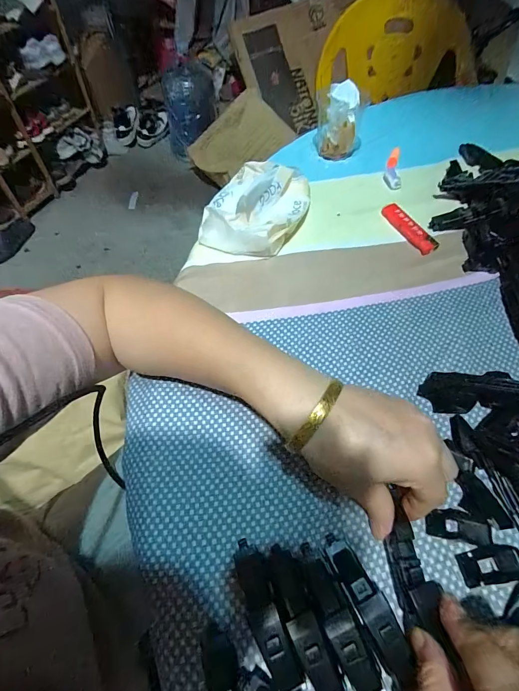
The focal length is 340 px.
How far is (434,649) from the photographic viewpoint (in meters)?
0.175

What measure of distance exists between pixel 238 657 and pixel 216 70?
2.704 m

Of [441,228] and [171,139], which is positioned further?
[171,139]

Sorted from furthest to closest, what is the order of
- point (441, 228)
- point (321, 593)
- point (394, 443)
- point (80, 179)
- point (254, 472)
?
point (80, 179) > point (441, 228) > point (254, 472) > point (321, 593) > point (394, 443)

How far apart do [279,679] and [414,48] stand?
1675 millimetres

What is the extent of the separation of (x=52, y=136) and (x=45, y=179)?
26.6cm

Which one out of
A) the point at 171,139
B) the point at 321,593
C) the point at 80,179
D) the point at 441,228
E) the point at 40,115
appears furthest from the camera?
the point at 171,139

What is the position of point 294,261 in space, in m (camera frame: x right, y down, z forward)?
(0.038, -0.092, 0.375)

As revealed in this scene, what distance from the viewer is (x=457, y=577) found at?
21.9 cm

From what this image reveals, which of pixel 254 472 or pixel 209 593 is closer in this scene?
pixel 209 593

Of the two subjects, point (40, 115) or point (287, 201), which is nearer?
point (287, 201)

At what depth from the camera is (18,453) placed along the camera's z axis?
775 mm

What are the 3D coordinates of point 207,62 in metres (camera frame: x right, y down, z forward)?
(-0.321, -1.748, 2.093)

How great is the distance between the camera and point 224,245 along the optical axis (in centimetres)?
38.4

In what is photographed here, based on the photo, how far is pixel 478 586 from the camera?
21.6cm

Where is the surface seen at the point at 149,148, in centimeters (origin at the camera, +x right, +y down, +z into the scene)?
(-76.1, -136.7, 235.9)

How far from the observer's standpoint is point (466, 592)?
0.214 m

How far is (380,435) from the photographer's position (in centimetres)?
18.8

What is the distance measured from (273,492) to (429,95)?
0.729 m

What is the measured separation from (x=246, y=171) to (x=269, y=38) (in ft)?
6.927

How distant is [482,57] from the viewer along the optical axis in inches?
67.78

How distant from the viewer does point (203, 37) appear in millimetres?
2013

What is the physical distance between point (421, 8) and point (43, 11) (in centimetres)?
183.1
